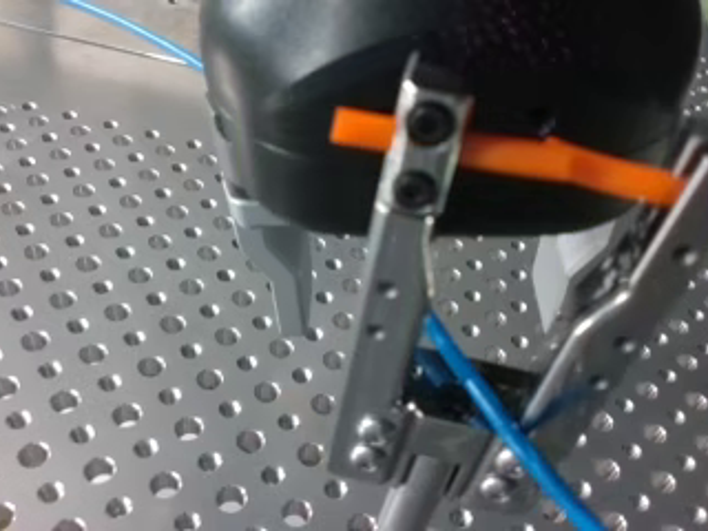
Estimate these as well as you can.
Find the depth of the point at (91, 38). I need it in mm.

That's 382 millimeters.

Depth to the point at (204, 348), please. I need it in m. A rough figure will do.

Around 0.24 meters.

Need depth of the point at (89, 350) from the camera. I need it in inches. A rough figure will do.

About 9 inches.

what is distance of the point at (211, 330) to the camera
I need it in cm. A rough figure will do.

It's roughly 25 centimeters from the lens.

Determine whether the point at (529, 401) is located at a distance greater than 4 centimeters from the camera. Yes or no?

Yes

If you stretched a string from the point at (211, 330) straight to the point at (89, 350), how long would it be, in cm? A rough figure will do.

I get 4 centimeters.

